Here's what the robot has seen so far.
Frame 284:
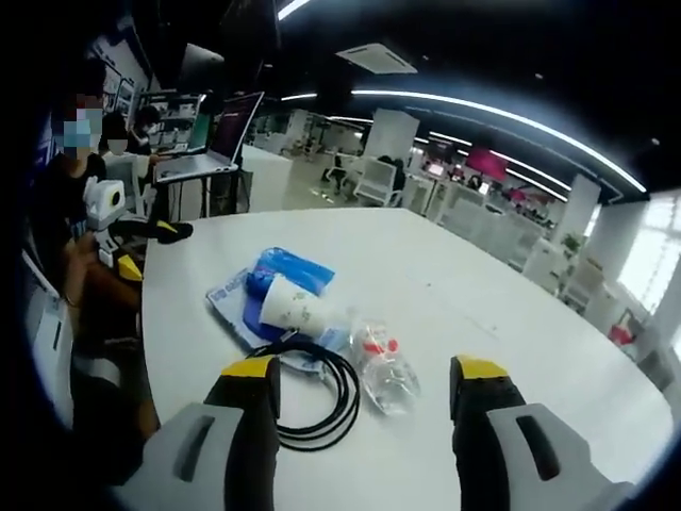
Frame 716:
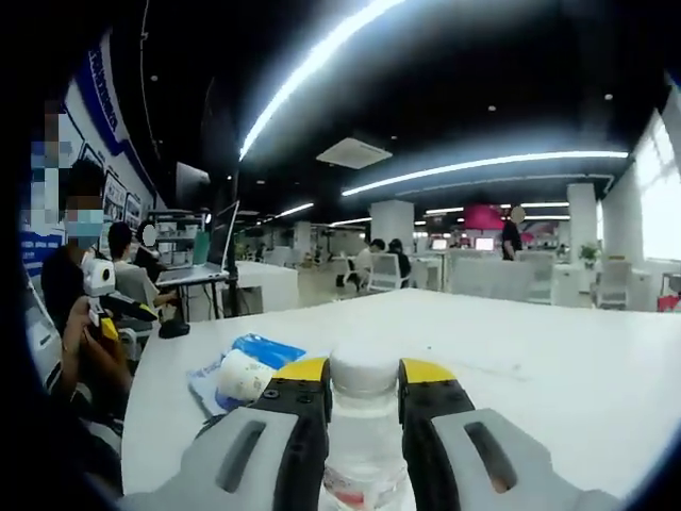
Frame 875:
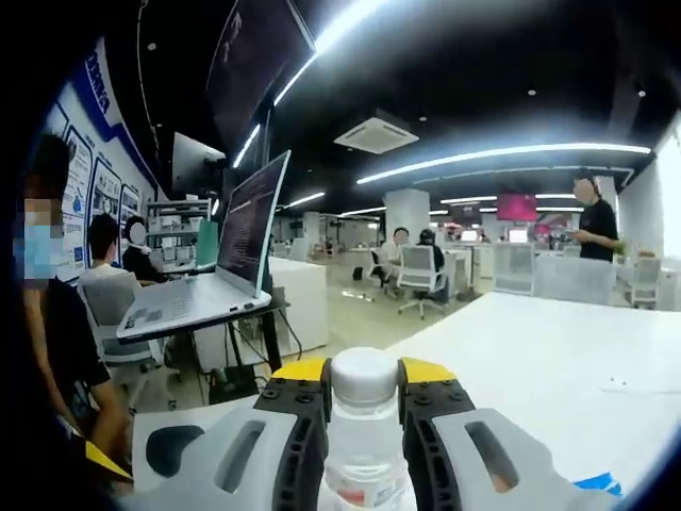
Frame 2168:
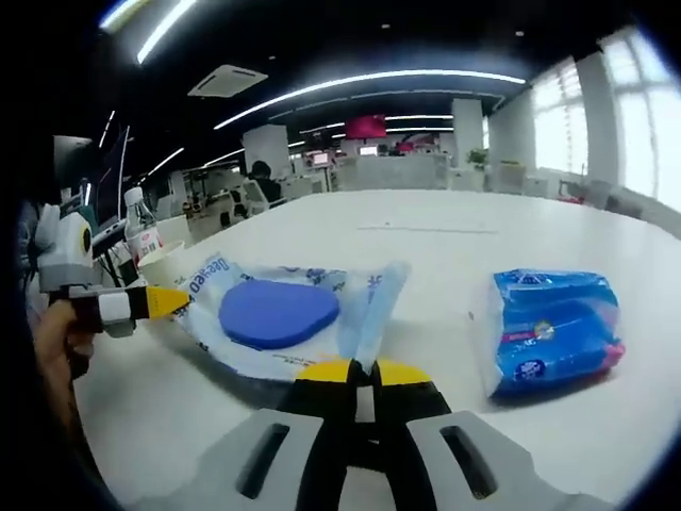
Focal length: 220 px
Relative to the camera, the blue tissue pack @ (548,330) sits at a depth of 12 centimetres.
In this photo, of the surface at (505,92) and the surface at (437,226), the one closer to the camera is the surface at (437,226).
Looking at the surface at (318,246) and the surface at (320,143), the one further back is the surface at (320,143).
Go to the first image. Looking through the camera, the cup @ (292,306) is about 27 centimetres away.
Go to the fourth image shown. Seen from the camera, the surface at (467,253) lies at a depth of 32 centimetres.
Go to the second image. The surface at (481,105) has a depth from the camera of 200 centimetres.
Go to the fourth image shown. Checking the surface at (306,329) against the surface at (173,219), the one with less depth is the surface at (306,329).
